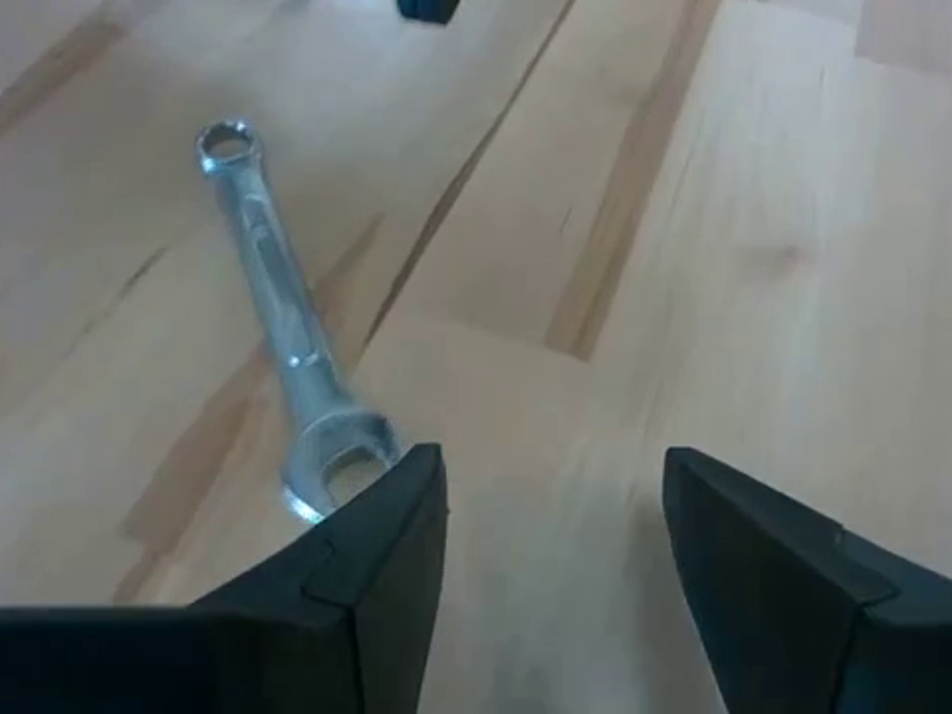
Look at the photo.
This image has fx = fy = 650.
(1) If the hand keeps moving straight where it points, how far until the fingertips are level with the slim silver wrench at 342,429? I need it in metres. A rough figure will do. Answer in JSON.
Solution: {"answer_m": 0.01}
